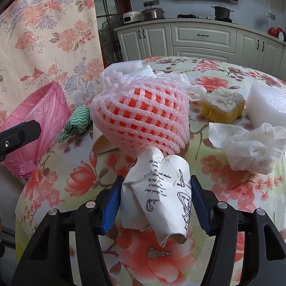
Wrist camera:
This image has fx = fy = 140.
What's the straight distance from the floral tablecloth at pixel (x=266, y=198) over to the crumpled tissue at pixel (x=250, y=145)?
About 6.7 cm
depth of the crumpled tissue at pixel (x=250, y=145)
About 9.3 cm
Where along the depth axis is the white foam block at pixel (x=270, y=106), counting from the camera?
About 10.3 cm
